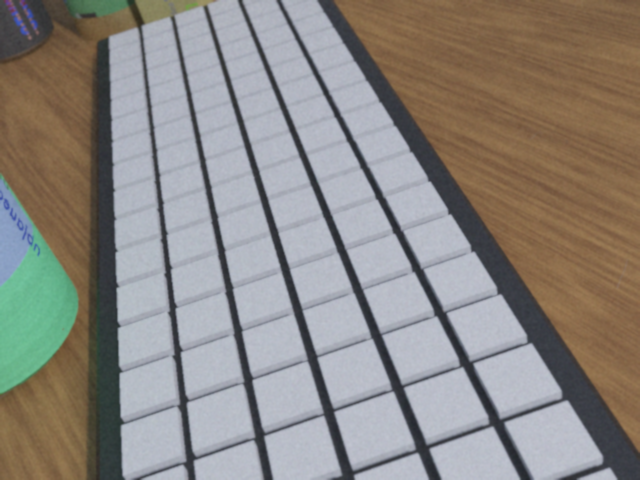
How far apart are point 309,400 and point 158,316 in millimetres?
63

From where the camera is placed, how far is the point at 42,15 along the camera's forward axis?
452mm

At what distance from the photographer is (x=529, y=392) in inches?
7.01

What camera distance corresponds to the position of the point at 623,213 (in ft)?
0.782

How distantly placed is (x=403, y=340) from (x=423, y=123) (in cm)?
12.9

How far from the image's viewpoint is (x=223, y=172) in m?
0.278

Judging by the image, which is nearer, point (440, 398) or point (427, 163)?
point (440, 398)

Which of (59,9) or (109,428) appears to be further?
(59,9)

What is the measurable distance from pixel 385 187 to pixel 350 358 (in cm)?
7.3

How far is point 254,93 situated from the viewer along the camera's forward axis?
31.9cm

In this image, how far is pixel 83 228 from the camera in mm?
302

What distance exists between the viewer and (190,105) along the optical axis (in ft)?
1.079

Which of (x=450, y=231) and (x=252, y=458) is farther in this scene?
(x=450, y=231)

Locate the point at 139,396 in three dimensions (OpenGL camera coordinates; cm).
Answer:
(-5.1, -4.4, -20.6)

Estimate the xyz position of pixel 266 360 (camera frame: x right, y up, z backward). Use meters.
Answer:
(-0.015, -0.034, -0.205)

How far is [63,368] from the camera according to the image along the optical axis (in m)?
0.245

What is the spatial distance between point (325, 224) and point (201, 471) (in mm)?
92
